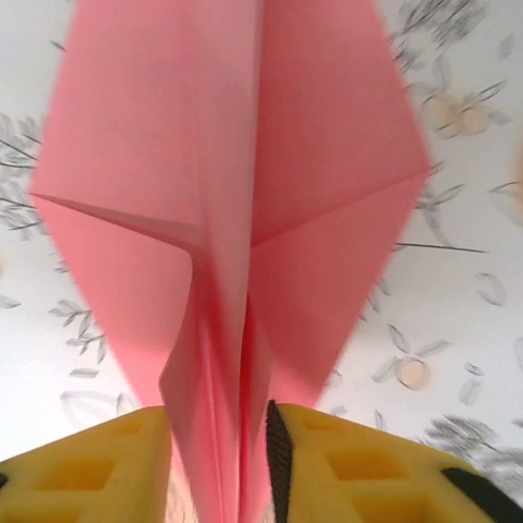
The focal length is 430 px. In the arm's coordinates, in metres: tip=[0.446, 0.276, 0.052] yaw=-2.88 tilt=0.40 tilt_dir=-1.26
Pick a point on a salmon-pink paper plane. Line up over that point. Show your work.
Salmon-pink paper plane: at (224, 196)
Spot straight below the gripper: (222, 390)
Offset right in the image ≈ 0.002 m
Offset up in the image ≈ 0.052 m
Image right, in the arm's axes = (cos(yaw), sin(yaw)) = (cos(-2.88), sin(-2.88)) = (-0.966, -0.259)
Image up, in the arm's axes = (-sin(yaw), cos(yaw)) = (0.259, -0.966)
Move = offset right × image right + offset up × image up = 0.002 × (-0.966, -0.259) + 0.052 × (0.259, -0.966) = (0.012, -0.051) m
Goal = tip + move = (0.446, 0.276) + (0.012, -0.051) = (0.458, 0.225) m
Length of the move = √(0.012² + (-0.051)²) = 0.052 m
Lined up before moving (within 0.02 m)? 0.052 ≥ 0.02, so no
